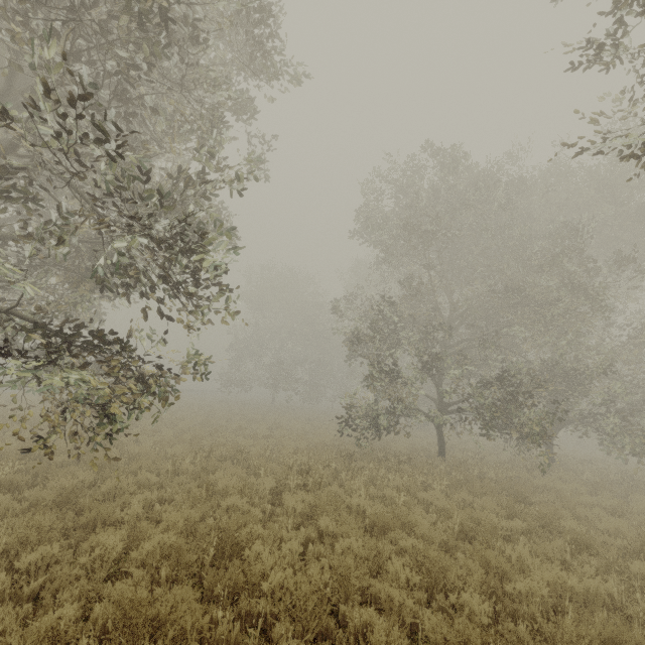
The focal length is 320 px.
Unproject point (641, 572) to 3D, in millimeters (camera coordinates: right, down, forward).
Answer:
(5513, 4329, 5574)

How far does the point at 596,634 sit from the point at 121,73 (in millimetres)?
9904

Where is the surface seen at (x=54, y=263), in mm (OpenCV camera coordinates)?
(-6450, -1421, 7773)

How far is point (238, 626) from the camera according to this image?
3.61m

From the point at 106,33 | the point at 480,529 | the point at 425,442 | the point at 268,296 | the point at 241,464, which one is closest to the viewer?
the point at 106,33

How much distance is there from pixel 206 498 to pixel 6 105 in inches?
289

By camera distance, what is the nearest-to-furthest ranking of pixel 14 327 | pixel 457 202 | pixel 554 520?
pixel 14 327 < pixel 554 520 < pixel 457 202

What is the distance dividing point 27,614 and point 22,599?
275 millimetres

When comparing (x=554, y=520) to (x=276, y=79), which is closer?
(x=276, y=79)

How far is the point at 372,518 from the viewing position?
6574 mm

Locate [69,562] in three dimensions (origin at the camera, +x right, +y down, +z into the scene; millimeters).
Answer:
(-3816, 3619, 4855)

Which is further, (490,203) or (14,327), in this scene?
(490,203)

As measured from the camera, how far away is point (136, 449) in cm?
1032

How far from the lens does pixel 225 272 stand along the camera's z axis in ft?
19.5

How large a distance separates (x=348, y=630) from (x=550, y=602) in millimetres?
3190

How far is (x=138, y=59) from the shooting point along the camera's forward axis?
4.69 metres

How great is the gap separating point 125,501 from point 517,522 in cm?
866

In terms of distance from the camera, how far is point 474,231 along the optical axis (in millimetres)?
14422

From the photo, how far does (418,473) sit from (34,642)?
31.5 ft

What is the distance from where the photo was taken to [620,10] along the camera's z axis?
4.07 metres

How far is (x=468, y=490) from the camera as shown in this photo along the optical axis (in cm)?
967

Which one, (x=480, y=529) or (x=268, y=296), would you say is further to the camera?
(x=268, y=296)

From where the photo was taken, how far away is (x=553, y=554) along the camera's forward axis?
245 inches
